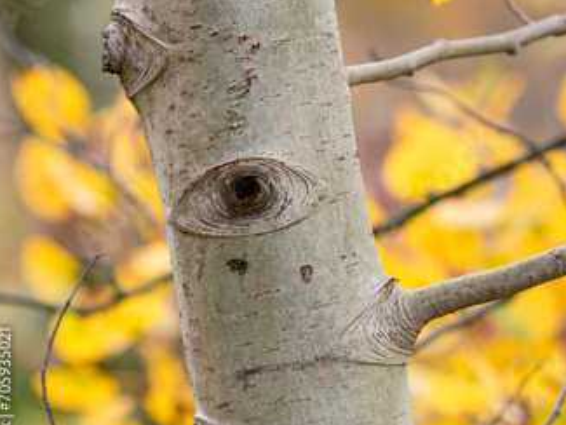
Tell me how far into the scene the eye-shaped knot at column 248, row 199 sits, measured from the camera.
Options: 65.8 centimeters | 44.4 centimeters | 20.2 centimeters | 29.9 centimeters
44.4 centimeters
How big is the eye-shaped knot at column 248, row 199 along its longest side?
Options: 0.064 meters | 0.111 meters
0.064 meters
